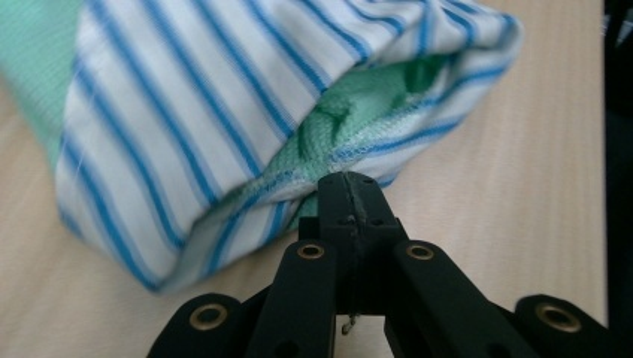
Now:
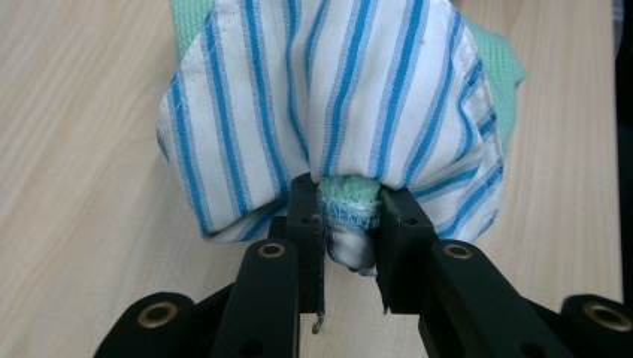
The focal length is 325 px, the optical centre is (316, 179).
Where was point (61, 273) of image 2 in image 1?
out of view
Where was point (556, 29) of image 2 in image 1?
out of view
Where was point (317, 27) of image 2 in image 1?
out of view
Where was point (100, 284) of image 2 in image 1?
out of view
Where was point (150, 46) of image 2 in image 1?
out of view
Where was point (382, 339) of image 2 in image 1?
hidden
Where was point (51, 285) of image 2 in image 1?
out of view
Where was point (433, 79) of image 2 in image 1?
out of view
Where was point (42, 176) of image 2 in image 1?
out of view
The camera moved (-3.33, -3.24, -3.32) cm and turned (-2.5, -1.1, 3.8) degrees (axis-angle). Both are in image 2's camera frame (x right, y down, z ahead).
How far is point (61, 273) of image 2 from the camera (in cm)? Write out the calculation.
Match in image 1: out of view, so can't triangulate
Depth ~ 14.2 cm
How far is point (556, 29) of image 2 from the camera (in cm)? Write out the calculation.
Match in image 1: out of view, so can't triangulate
Depth ~ 20.2 cm
